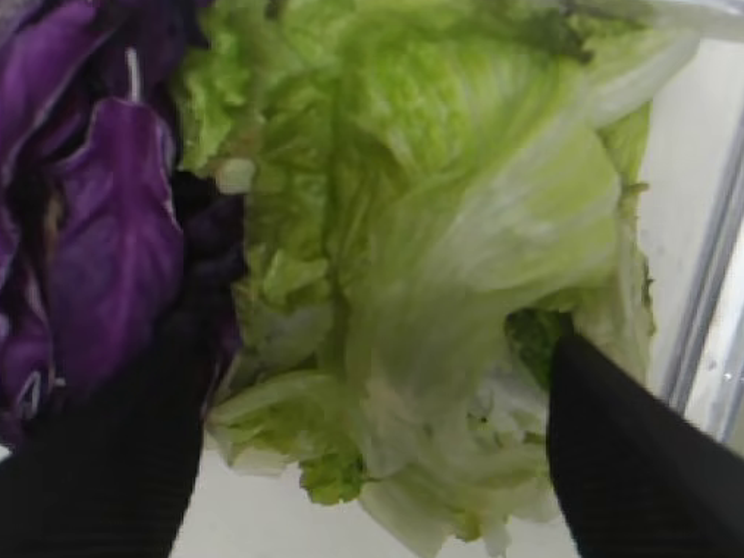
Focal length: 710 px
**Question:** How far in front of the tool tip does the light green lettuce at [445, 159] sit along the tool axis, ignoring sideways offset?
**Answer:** 2.2 cm

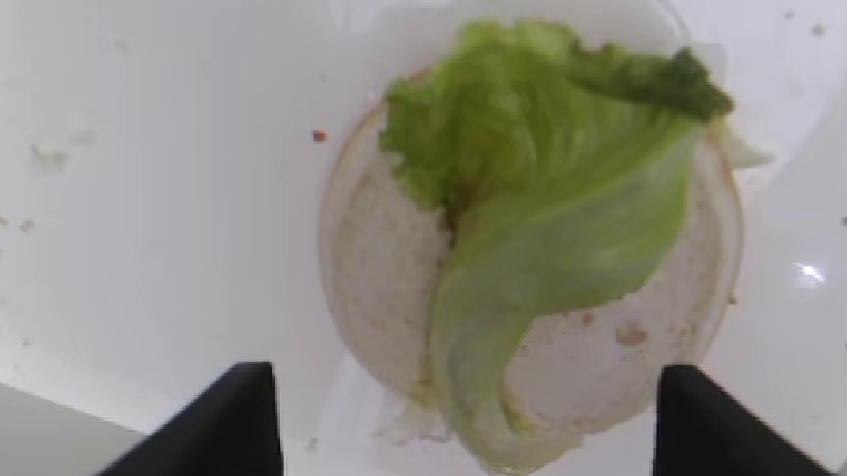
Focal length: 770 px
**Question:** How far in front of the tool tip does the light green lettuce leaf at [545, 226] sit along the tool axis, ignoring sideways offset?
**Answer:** 4.0 cm

